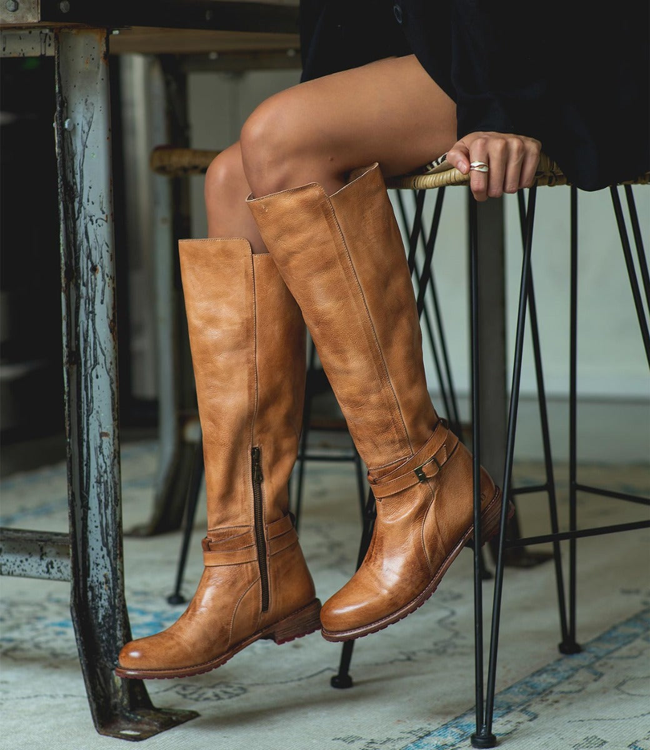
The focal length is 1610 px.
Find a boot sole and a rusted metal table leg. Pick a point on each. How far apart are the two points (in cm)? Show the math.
Boot sole: at (269, 632), depth ≈ 179.9 cm
Rusted metal table leg: at (97, 391), depth ≈ 179.3 cm
Gap in the image plane ≈ 33.0 cm
Depth gap = 179.9 - 179.3 = 0.6 cm
Total distance = sqrt(gap in the image plane^2 + depth gap^2) = sqrt(33.0^2 + 0.6^2) = 33.0 cm
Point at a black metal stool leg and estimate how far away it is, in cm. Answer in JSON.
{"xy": [509, 457], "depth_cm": 171.3}
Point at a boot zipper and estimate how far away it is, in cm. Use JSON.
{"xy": [259, 522], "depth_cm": 178.0}
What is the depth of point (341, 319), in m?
1.690
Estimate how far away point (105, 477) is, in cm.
179.9
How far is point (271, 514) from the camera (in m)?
1.788
